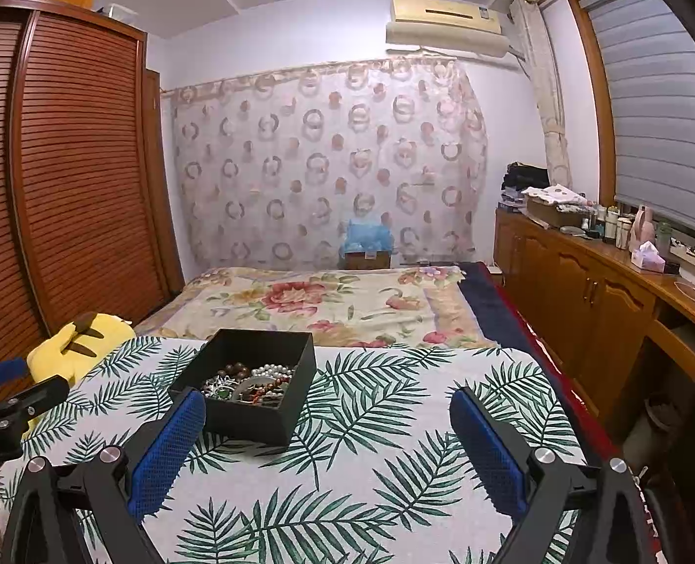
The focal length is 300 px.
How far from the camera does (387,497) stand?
0.664ft

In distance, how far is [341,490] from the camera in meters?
0.212

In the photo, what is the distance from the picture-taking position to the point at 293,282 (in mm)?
1418

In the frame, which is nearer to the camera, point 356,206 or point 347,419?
point 347,419

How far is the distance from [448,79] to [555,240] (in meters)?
1.332

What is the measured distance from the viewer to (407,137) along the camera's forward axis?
192.5 cm

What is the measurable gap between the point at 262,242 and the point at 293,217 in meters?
0.311

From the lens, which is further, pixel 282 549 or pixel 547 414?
pixel 547 414

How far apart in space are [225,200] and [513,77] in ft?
8.026

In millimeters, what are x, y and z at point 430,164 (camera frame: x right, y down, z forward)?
(590, -833, 1973)

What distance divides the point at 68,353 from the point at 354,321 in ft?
3.005

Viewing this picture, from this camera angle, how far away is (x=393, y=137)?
1.938m

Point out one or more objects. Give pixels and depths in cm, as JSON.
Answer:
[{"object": "floral blanket", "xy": [329, 305], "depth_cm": 120.6}, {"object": "bed", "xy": [487, 290], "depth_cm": 121.4}, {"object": "black box", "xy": [251, 383], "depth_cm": 30.7}, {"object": "leaf-print cloth", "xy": [378, 467], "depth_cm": 23.4}]

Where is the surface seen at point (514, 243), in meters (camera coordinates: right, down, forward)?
(1.135, -0.277, 1.834)

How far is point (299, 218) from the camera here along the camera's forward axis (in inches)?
85.02

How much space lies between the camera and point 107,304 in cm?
90.4

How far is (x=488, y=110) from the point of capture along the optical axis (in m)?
1.797

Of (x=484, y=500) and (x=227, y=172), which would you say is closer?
(x=484, y=500)
